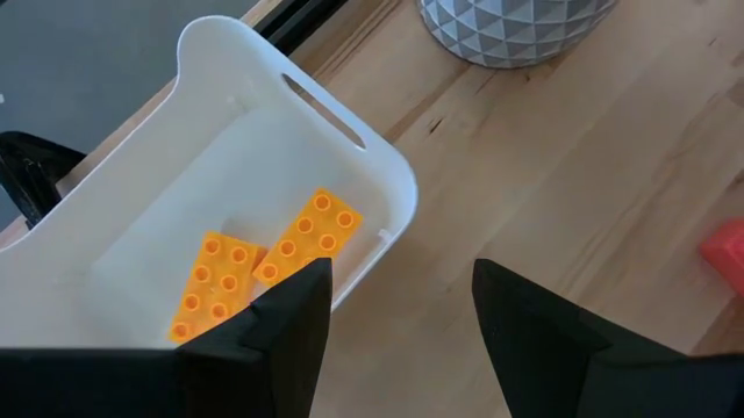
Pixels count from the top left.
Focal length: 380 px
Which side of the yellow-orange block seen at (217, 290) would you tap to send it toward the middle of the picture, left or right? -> left
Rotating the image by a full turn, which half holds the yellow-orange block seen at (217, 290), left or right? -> left
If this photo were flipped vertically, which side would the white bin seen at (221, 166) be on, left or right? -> left
